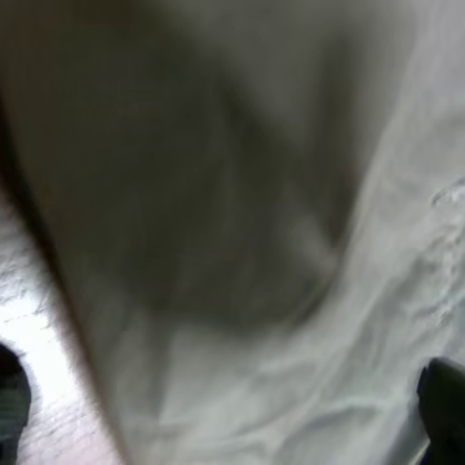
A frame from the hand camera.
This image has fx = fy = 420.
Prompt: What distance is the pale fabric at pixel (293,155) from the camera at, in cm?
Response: 12.5 centimeters.

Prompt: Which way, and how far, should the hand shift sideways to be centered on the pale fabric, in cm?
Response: Right 2.2 centimeters.

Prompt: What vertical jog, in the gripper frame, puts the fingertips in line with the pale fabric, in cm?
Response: Up 3.8 centimeters.

